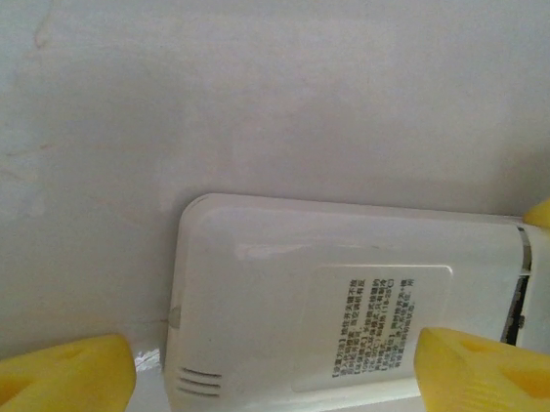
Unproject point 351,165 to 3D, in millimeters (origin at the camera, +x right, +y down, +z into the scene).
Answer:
(20, -11, 101)

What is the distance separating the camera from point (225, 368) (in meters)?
0.083

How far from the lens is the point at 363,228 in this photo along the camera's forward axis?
91 millimetres

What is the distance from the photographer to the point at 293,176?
0.314 ft

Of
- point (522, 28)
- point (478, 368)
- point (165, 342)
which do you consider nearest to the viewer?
point (478, 368)

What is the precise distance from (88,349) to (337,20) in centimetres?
9.2

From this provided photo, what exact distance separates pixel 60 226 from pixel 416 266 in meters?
0.083

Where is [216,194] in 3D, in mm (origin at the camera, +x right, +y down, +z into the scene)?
(-14, -3, 88)

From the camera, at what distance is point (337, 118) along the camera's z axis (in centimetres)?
9.7

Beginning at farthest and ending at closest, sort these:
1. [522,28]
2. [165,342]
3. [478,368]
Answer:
[522,28]
[165,342]
[478,368]

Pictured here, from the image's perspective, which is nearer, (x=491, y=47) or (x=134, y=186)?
(x=134, y=186)

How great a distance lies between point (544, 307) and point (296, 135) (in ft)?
0.299

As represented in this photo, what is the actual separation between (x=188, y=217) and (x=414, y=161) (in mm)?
65

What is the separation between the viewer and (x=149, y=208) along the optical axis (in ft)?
0.276

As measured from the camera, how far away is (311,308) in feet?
0.287

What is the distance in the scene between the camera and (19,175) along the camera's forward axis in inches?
2.87

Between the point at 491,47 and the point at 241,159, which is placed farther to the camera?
the point at 491,47

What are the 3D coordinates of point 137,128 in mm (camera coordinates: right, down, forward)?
(-29, -16, 79)

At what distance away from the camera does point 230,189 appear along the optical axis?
3.56 inches

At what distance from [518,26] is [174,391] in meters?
0.135

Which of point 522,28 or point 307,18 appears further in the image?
point 522,28

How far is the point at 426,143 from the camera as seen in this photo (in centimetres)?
10.9
